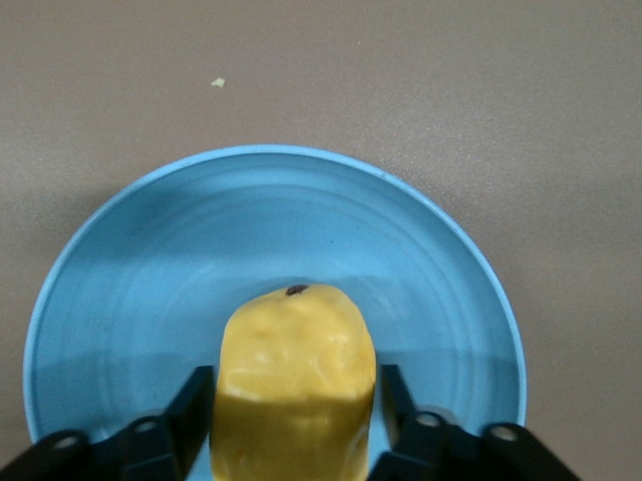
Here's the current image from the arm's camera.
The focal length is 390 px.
Compute the depth of the blue plate @ (x=150, y=261) in camera coordinates. (in centimetres) 15.9 centimetres
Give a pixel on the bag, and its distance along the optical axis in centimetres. I can't tell, because I don't see any bag.
